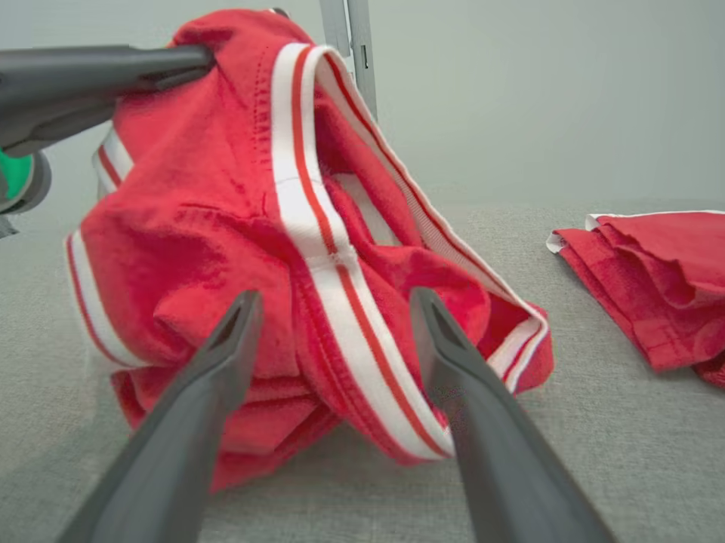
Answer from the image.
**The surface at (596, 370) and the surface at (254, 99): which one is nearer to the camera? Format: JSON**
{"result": "surface at (254, 99)"}

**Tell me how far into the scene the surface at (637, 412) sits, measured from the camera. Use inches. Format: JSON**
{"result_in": 7.4}

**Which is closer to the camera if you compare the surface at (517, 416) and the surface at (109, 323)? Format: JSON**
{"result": "surface at (517, 416)"}

